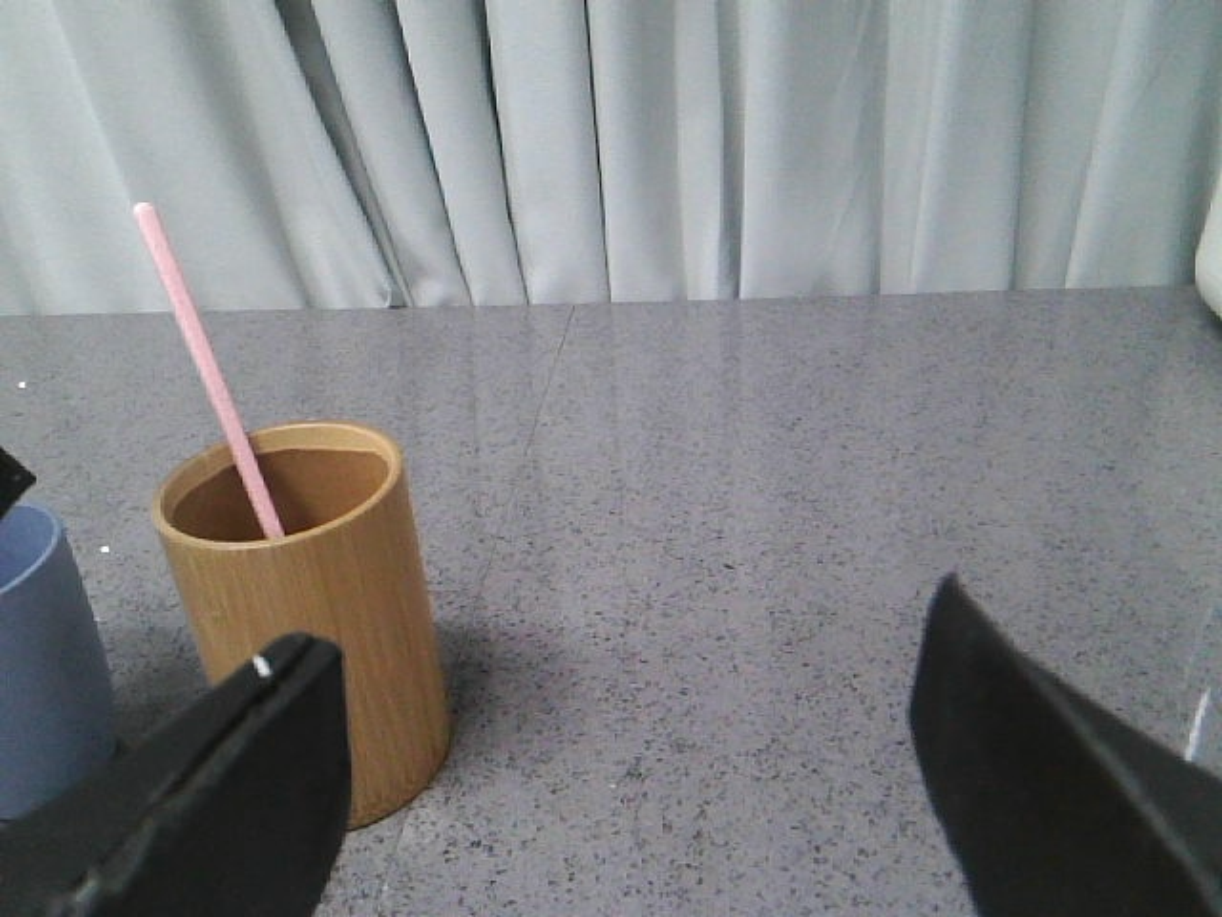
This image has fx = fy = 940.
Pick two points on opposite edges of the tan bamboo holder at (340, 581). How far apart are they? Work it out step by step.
Real size ~ 14.9 cm
Edge pixels: (259, 432), (386, 813)
Size in the image = sqrt((386 - 259)**2 + (813 - 432)**2) = 402 px
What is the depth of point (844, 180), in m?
0.738
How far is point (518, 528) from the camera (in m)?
0.515
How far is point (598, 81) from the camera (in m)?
0.704
